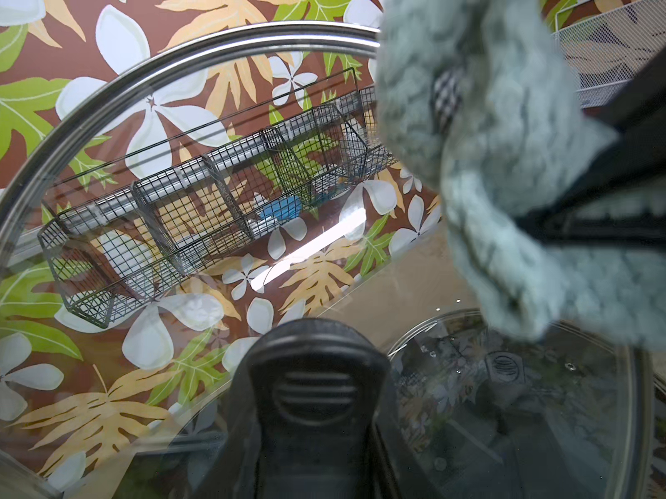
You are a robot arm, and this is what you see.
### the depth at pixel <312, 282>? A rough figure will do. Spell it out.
sixty-nine centimetres

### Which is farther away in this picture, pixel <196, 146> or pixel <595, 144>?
pixel <196, 146>

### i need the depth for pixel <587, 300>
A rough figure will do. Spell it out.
ten centimetres

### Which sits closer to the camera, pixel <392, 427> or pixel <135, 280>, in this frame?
pixel <392, 427>

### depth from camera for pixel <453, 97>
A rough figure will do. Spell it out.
seven centimetres

